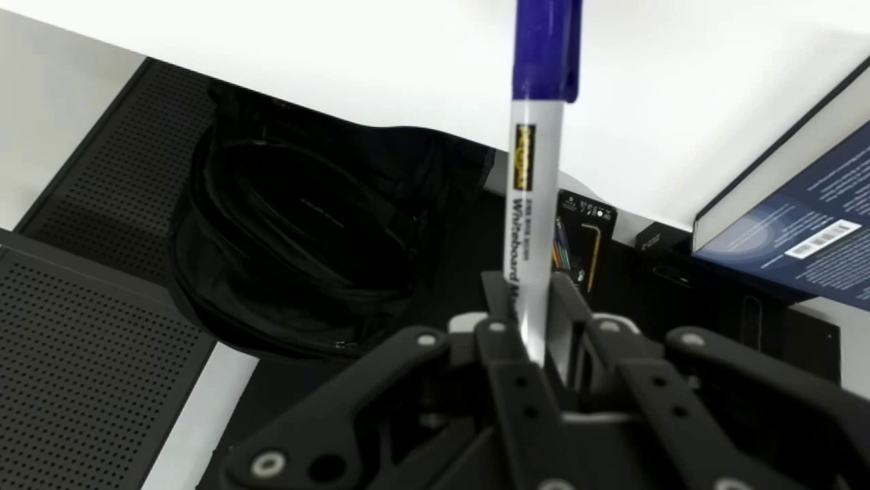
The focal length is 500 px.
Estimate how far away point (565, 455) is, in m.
0.076
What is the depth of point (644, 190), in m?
0.435
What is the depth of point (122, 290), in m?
0.663
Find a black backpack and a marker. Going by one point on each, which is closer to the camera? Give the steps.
Black backpack: at (306, 224), depth ≈ 54.8 cm
Marker: at (535, 170), depth ≈ 14.4 cm
Compare the depths: 14.4 < 54.8
Closer: marker
